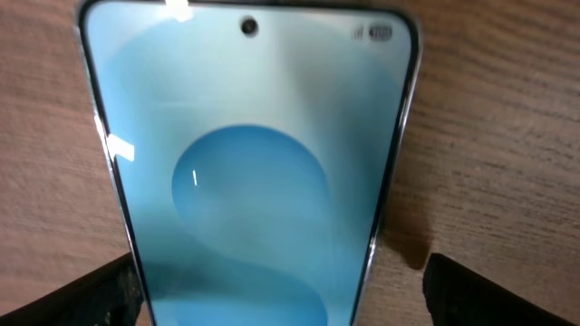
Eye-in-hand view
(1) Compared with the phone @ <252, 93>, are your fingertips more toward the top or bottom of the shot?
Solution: Bottom.
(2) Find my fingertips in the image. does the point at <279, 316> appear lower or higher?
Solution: Lower.
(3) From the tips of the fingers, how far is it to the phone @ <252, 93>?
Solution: 57 mm.
